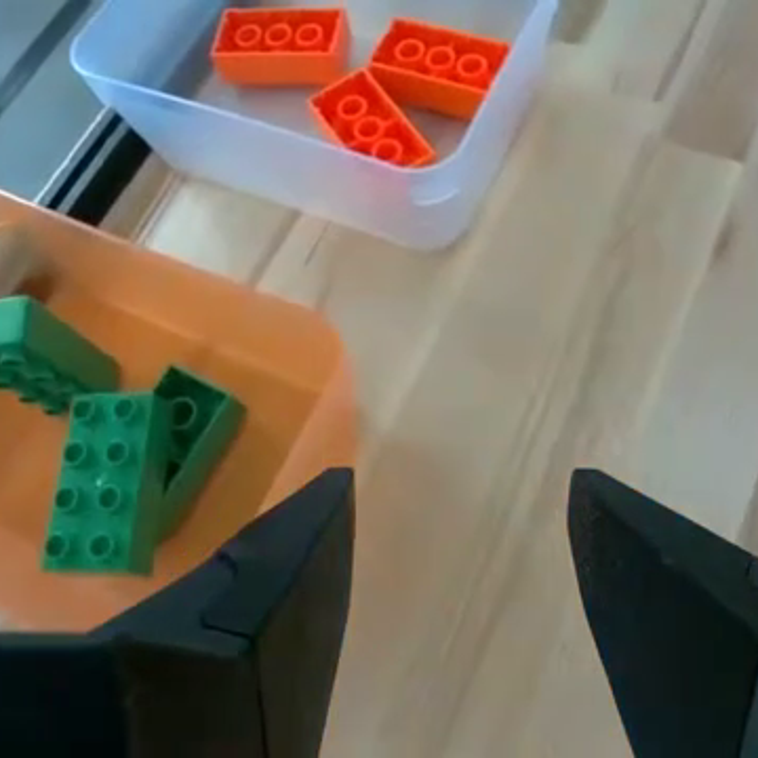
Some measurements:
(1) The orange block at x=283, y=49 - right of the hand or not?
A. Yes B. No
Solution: B
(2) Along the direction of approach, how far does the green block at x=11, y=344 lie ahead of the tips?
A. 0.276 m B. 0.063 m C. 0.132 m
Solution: C
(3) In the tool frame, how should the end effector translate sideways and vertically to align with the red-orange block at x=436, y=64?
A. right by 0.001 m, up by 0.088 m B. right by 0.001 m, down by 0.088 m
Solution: A
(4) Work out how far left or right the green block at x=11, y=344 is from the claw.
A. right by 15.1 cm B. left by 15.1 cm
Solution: B
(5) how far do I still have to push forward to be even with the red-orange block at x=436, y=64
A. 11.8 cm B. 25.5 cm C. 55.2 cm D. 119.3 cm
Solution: B
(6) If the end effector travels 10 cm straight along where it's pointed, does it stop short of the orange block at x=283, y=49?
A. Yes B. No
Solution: A
